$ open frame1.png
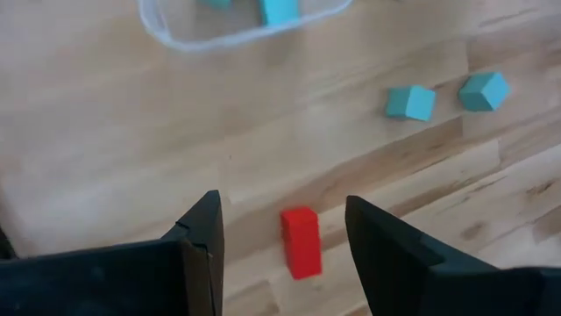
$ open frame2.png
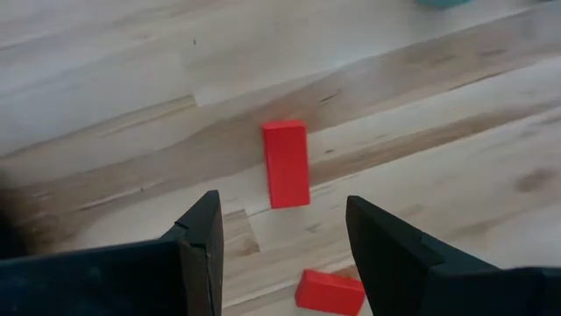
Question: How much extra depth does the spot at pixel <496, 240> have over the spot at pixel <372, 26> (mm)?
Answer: 68mm

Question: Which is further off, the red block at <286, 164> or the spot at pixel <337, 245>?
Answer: The spot at pixel <337, 245>

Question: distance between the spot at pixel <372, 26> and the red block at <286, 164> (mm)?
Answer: 123mm

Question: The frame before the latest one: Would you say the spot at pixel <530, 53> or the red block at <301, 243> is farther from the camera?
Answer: The spot at pixel <530, 53>

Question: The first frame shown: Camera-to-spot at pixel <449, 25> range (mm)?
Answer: 302mm

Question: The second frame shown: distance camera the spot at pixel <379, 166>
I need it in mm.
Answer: 245mm

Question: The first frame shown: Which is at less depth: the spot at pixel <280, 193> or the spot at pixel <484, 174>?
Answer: The spot at pixel <280, 193>

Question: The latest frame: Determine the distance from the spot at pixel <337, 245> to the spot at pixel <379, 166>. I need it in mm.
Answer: 81mm

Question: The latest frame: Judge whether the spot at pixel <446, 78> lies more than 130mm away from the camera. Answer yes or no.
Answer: Yes

